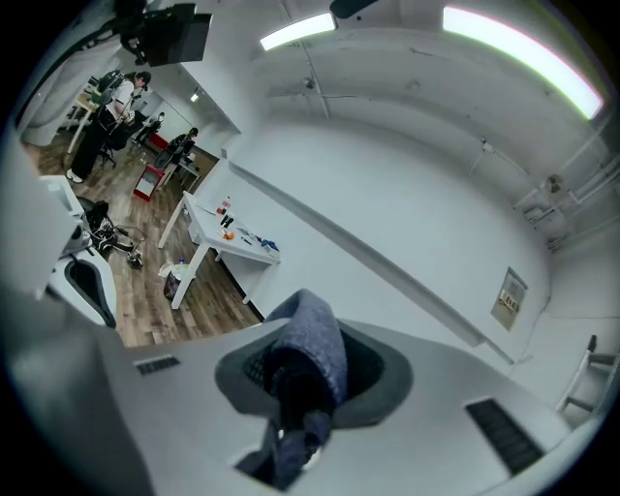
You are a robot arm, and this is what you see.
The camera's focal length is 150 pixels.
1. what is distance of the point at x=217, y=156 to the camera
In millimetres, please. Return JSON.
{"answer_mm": 3157}
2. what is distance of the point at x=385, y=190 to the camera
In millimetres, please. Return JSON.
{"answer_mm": 1459}
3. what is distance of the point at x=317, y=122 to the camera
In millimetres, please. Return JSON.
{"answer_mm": 2112}
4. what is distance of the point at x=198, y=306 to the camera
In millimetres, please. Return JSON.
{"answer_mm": 1131}
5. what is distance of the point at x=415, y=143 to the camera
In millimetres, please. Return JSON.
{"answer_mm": 1465}
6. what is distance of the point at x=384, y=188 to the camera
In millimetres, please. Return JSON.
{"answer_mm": 1469}
